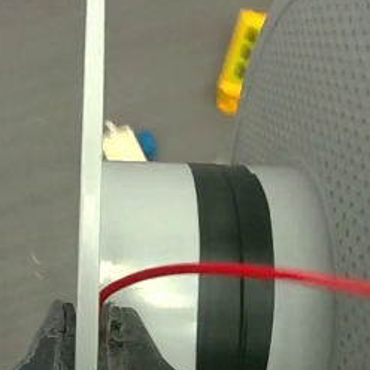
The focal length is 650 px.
Q: What depth does the camera see pixel x=333, y=197 at, in mm? Use a full sentence.
A: Along the camera's viewing axis, pixel x=333, y=197 is 175 millimetres out.
Q: Of pixel x=118, y=348 and pixel x=284, y=8, which sits deeper in the scene? Use a full sentence.
A: Checking pixel x=118, y=348 against pixel x=284, y=8, the farther from the camera turns out to be pixel x=284, y=8.
Q: nearer the camera? pixel x=345, y=218 or pixel x=0, y=240
Use a full sentence.
A: Of pixel x=345, y=218 and pixel x=0, y=240, the lower depth value goes to pixel x=345, y=218.
